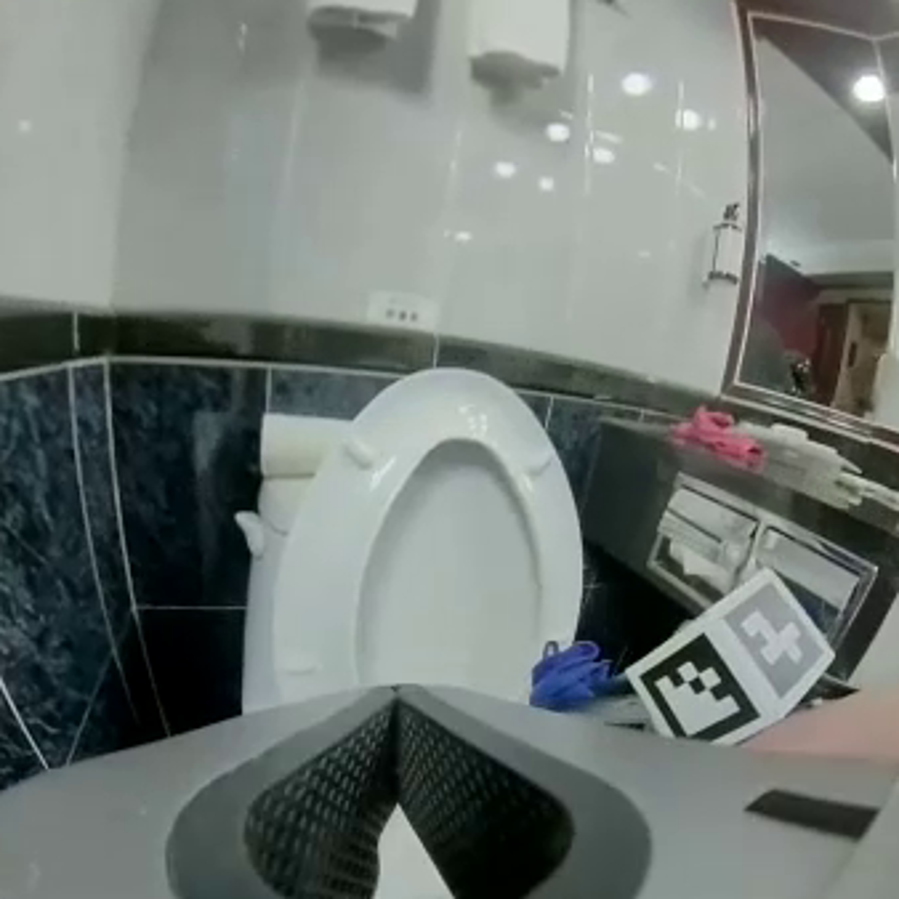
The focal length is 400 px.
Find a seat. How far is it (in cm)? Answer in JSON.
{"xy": [429, 514], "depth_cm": 42.3}
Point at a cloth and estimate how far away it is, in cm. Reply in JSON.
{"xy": [573, 668], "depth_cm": 29.8}
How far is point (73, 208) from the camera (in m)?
0.308
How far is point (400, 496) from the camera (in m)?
0.371
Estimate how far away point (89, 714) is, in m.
0.392
